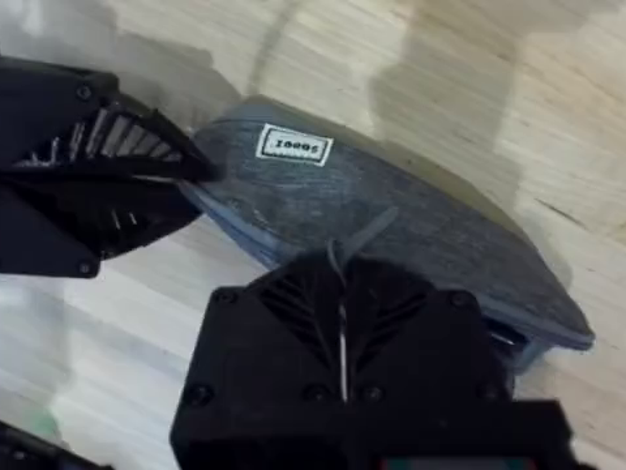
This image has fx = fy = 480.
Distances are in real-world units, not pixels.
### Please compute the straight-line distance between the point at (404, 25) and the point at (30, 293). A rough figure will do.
32 centimetres

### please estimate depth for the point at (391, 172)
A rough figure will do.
24 centimetres

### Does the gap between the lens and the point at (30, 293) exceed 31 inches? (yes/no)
no

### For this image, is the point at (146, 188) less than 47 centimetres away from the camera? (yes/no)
yes

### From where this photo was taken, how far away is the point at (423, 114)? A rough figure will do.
27 centimetres

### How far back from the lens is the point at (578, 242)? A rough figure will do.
28 centimetres

